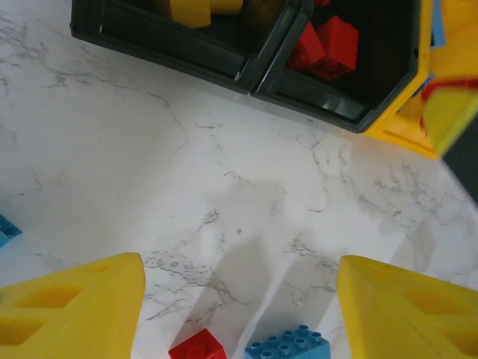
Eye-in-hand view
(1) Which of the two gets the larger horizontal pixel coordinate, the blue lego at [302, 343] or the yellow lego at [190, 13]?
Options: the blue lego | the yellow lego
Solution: the blue lego
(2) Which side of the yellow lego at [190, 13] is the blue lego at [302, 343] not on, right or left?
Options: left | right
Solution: left
